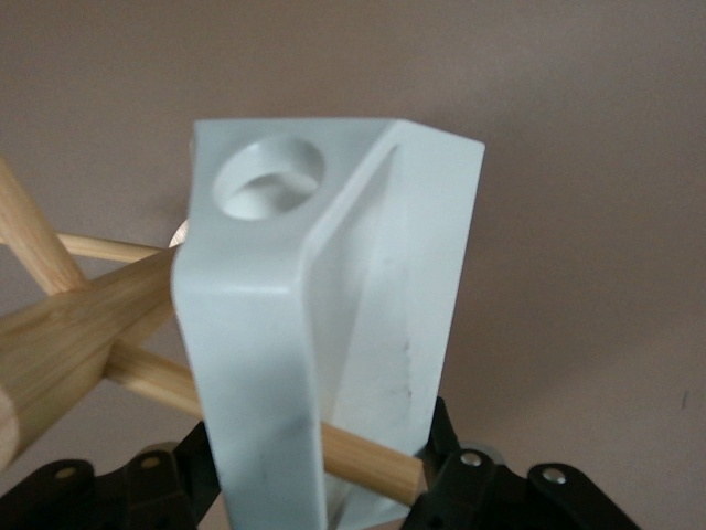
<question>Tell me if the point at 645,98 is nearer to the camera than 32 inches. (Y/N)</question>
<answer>Y</answer>
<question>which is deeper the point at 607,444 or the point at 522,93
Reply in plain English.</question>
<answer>Of the point at 607,444 and the point at 522,93, the more distant from the viewpoint is the point at 607,444.</answer>
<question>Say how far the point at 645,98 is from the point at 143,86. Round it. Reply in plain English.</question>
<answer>Measured point to point, the point at 645,98 and the point at 143,86 are 17 inches apart.</answer>
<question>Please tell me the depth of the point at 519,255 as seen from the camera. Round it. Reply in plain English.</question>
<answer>The depth of the point at 519,255 is 16 inches.</answer>
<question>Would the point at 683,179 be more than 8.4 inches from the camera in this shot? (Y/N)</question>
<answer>Y</answer>
